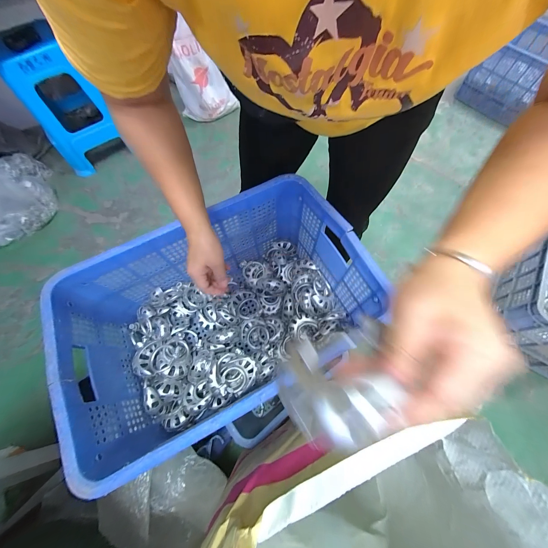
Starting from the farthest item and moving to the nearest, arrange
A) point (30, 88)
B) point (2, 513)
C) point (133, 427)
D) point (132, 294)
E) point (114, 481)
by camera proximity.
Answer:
point (30, 88) > point (2, 513) > point (132, 294) > point (133, 427) > point (114, 481)

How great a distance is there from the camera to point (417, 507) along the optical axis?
0.389 metres

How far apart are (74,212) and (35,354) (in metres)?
0.717

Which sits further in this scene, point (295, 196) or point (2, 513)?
point (2, 513)

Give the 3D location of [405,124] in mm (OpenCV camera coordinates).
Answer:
(248, -280, 434)

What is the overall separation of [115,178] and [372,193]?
1.208 meters

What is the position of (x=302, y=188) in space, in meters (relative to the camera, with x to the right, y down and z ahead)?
(0.059, -0.177, 0.477)

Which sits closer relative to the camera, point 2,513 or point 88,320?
point 88,320

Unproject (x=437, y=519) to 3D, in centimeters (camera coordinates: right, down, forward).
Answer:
(24.6, 36.8, 34.7)

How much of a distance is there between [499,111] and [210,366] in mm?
1918

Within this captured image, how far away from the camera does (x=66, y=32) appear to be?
19.4 cm

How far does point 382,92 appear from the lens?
0.616ft

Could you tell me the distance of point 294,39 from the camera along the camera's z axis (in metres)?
0.159

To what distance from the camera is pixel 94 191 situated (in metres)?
1.161

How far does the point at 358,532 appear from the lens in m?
0.440

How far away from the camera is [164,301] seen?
1.947 ft

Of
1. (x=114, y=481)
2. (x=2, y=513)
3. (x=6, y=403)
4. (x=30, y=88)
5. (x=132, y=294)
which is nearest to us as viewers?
(x=114, y=481)

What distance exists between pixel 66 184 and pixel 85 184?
0.291ft

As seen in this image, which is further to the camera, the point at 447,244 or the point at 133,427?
the point at 133,427

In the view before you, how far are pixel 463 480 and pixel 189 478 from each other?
21.72 inches

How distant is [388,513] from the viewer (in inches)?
17.60

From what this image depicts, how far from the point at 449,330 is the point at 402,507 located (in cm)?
50.5

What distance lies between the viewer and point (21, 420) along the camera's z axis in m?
0.965
